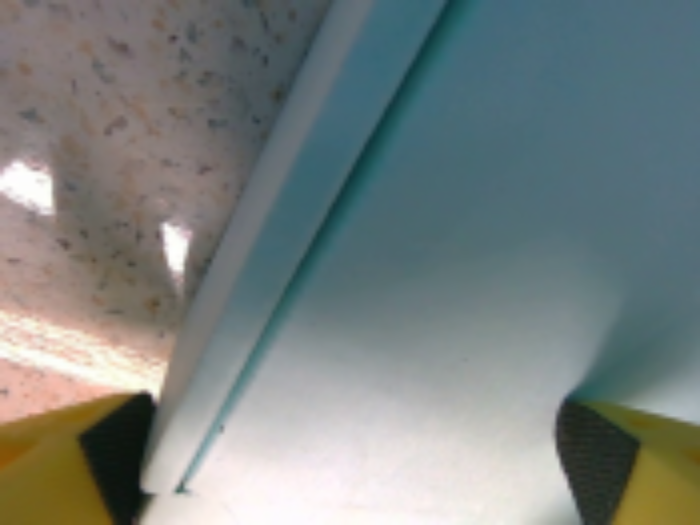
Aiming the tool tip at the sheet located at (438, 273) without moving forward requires 1 cm right and 4 cm up.
